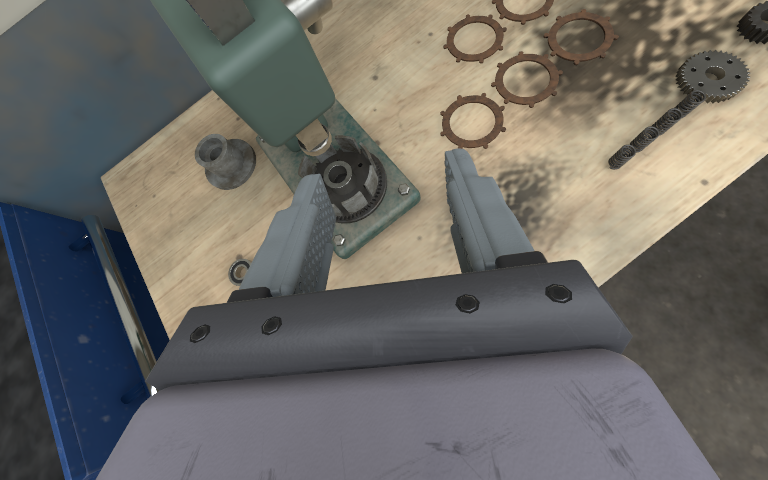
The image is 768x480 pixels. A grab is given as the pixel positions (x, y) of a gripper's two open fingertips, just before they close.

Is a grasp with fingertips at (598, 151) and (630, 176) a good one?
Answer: Yes

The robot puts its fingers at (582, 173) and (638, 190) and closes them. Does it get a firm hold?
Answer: No

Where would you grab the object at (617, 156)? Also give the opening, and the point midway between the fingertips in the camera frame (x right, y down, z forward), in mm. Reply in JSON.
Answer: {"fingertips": [[603, 151], [630, 171]], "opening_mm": 38, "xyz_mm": [292, -99, 372]}

